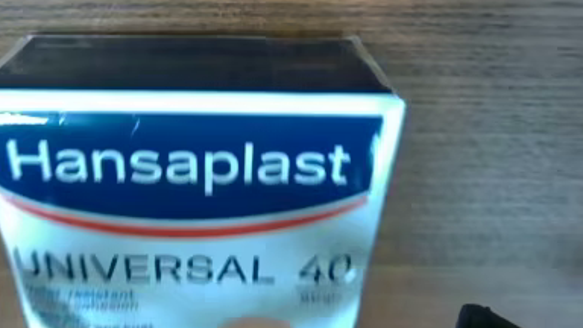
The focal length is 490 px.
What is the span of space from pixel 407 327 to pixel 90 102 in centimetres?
14.3

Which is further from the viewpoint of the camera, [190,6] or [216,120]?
[190,6]

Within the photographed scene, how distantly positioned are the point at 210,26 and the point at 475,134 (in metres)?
0.08

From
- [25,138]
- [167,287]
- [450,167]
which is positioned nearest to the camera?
[25,138]

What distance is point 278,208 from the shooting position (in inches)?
3.82

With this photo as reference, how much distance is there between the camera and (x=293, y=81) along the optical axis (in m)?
0.09

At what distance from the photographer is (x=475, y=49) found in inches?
4.98

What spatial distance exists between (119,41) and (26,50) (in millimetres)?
21

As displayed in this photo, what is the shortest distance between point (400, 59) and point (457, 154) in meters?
0.03

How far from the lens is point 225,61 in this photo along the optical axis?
100mm

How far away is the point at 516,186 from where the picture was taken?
0.15 meters

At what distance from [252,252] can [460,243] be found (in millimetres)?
85

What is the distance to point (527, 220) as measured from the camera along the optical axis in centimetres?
15.9

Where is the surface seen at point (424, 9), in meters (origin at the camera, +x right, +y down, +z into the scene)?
(0.030, -0.036, 0.120)

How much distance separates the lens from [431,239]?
0.526 ft

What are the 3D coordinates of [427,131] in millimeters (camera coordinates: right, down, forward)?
(36, -9, 138)

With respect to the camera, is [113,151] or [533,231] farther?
[533,231]

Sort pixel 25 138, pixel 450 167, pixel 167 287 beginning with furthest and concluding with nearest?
pixel 450 167, pixel 167 287, pixel 25 138

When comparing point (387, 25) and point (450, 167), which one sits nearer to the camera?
point (387, 25)

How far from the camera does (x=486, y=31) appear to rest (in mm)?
124

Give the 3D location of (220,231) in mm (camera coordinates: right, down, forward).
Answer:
(-14, 14, 98)

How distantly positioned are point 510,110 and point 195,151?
0.293ft

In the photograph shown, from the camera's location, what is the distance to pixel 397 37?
12.2 cm
